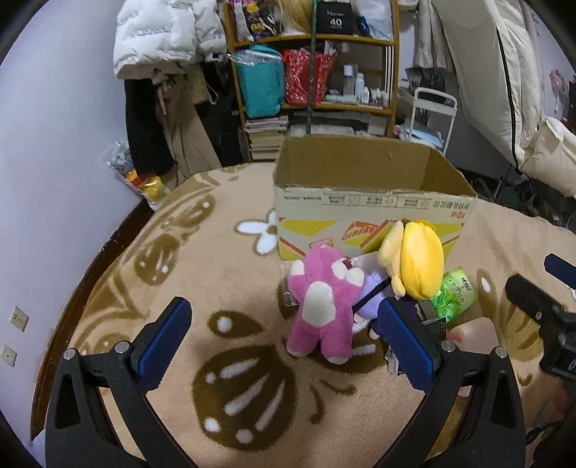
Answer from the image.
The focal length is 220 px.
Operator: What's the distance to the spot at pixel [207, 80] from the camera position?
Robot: About 32.3 inches.
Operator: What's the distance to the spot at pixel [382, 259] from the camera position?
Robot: About 6.6 inches.
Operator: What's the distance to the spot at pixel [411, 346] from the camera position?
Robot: About 2.7 inches.
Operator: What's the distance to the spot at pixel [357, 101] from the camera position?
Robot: About 31.7 inches.
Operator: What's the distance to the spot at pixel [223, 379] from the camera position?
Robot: About 7.3 inches.
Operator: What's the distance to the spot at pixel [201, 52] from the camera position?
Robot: About 23.3 inches.
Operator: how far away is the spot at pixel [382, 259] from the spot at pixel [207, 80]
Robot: Around 42.9 inches.
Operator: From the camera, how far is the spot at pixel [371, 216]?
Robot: The camera is 8.7 inches from the spot at pixel [371, 216].
